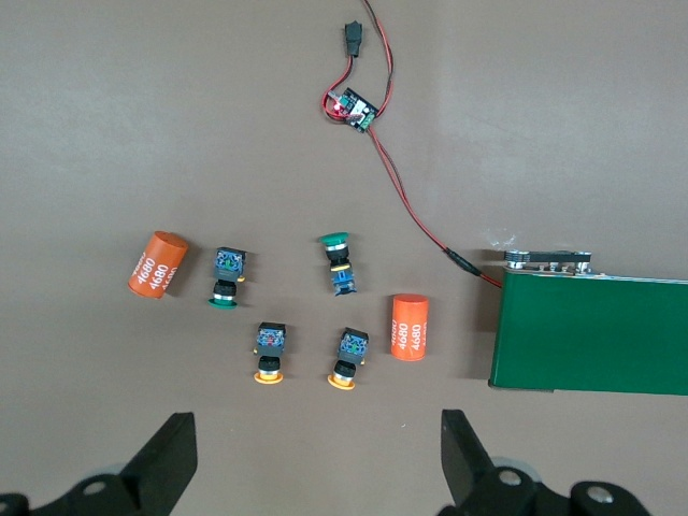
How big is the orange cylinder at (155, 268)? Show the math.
True span ≈ 8.6 cm
Edges: (142, 295), (173, 235)
Span in pixels = sqrt((173 - 142)^2 + (295 - 235)^2) = 68 px
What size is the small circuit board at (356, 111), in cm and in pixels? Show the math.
True span ≈ 4.9 cm
Edges: (338, 98), (370, 122)
Span in pixels = sqrt((370 - 338)^2 + (122 - 98)^2) = 40 px
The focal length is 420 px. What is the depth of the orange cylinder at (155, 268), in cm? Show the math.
Distance = focal length * true span / span in pixels = 420 * 8.6 / 68 = 53.1 cm
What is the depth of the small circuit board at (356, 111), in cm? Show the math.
Distance = focal length * true span / span in pixels = 420 * 4.9 / 40 = 51.5 cm
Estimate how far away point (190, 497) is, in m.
0.63
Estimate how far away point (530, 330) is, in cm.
51.9
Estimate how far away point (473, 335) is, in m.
0.59
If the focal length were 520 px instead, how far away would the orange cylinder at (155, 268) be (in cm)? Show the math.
Distance = focal length * true span / span in pixels = 520 * 8.6 / 68 = 65.8 cm
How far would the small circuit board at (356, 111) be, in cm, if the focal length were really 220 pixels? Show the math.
Distance = focal length * true span / span in pixels = 220 * 4.9 / 40 = 26.9 cm
